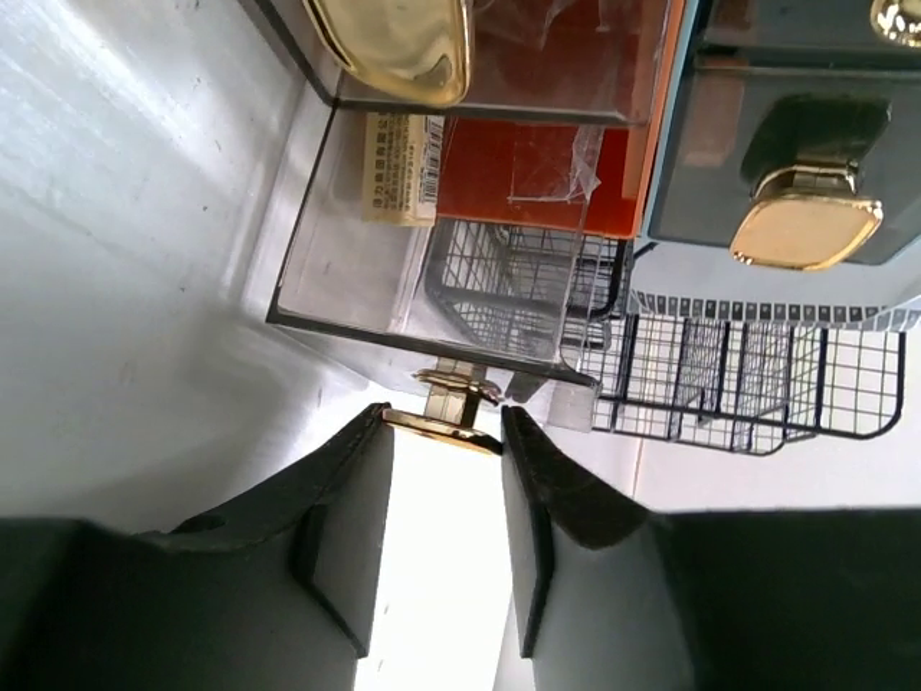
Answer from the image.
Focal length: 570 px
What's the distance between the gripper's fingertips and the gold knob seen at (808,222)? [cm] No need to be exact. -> 10
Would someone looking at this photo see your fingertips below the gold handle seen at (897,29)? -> yes
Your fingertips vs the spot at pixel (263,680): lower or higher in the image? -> higher
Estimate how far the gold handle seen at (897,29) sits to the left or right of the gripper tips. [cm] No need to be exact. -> 7 to the right
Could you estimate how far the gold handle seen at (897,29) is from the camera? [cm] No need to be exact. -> 8
